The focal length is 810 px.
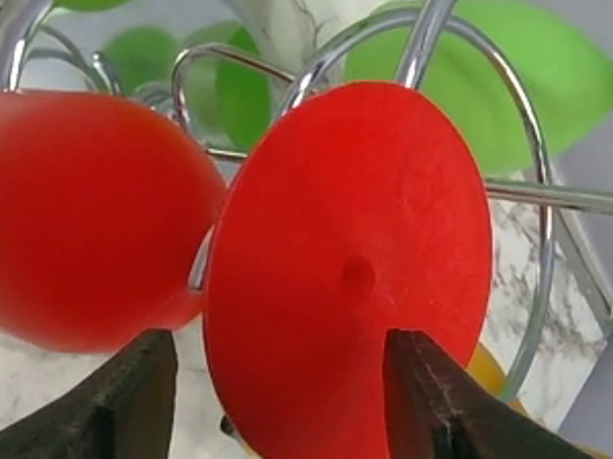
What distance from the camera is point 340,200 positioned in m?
0.147

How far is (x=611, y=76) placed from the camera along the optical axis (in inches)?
11.98

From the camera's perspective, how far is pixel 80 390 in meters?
0.110

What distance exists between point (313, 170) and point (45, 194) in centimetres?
9.2

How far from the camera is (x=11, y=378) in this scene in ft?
1.178

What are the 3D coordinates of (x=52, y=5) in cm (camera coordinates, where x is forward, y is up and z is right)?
(33.1, 9.2, -10.4)

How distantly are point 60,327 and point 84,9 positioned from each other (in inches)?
6.87

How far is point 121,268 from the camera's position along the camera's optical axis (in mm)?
201

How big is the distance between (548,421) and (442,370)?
581 mm

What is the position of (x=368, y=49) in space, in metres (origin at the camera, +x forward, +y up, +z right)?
(0.353, 0.078, 0.027)

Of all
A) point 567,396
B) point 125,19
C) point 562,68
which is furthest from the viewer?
point 567,396

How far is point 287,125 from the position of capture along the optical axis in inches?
5.27

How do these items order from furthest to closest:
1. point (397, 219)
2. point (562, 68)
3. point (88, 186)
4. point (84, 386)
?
point (562, 68)
point (88, 186)
point (397, 219)
point (84, 386)

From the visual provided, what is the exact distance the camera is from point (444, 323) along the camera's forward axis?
16.9 cm

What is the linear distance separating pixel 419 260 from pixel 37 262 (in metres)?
0.100

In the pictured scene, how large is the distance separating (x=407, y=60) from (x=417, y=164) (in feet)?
0.067

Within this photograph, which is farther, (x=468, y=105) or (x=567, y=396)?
(x=567, y=396)

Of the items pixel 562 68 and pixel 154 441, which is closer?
pixel 154 441

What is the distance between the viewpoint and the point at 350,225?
0.150 m

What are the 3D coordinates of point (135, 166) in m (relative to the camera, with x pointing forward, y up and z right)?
(0.206, 0.016, -0.043)

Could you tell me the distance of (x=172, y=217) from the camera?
20.1 centimetres

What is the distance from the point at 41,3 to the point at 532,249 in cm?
40.6
